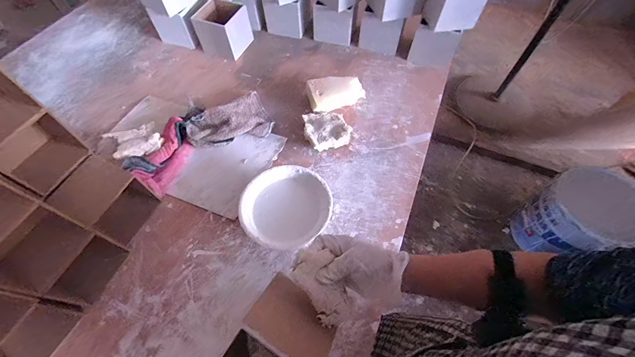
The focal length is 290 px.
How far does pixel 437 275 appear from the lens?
0.384 meters

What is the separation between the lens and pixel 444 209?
131.3 centimetres

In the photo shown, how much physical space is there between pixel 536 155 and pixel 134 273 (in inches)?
65.55

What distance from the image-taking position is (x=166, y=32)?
0.877 meters

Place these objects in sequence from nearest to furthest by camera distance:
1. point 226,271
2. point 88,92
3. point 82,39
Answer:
point 226,271, point 88,92, point 82,39

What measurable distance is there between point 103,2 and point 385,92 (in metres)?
1.035

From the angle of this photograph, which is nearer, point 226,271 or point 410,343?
point 410,343

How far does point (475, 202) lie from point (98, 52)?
1.546 m

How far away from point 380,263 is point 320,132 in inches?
14.70

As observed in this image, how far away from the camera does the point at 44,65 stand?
2.810ft

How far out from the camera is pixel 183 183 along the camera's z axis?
2.089 feet

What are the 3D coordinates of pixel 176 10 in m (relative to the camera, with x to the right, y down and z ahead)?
(-0.386, -0.461, 0.801)

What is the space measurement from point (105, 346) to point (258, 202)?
0.346m

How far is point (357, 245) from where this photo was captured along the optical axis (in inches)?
15.20

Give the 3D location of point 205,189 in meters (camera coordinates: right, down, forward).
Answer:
(-0.243, 0.024, 0.632)

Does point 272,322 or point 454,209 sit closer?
point 272,322

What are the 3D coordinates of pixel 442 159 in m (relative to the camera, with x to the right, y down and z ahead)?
(0.621, -0.097, 1.445)

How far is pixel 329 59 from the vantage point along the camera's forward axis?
86.1 cm

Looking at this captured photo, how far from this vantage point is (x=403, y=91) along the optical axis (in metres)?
0.775

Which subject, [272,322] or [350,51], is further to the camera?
[350,51]

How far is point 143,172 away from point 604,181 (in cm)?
139.6

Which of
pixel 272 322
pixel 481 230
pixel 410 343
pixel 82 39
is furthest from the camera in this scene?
pixel 481 230

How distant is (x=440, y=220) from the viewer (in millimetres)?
1294
